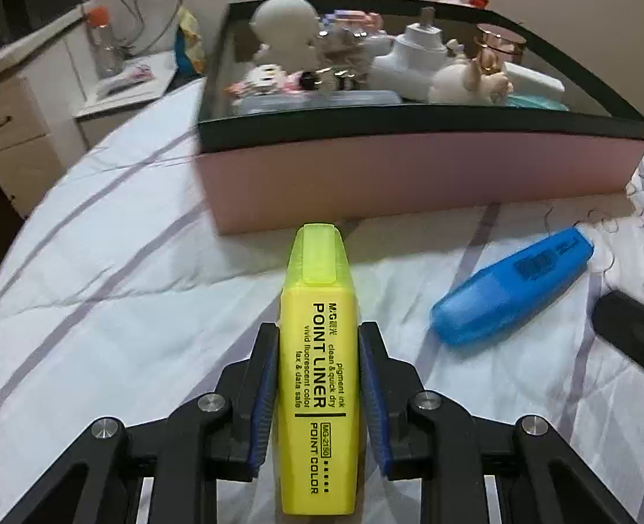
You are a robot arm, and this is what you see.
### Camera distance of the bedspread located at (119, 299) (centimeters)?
13.8 centimeters

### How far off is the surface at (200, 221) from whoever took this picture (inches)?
6.6 inches

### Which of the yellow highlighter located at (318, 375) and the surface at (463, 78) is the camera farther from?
the surface at (463, 78)

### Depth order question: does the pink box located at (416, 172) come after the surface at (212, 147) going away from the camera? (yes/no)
yes

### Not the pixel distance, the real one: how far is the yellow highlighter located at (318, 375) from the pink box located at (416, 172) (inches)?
3.9 inches

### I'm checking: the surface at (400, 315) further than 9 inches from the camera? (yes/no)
no

